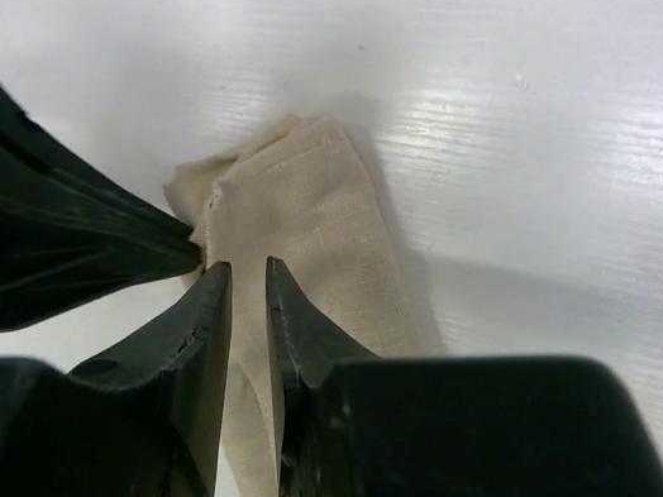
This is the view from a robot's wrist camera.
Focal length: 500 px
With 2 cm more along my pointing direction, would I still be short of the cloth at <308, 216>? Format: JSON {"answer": true}
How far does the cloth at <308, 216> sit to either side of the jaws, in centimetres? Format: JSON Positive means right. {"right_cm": 2.2}
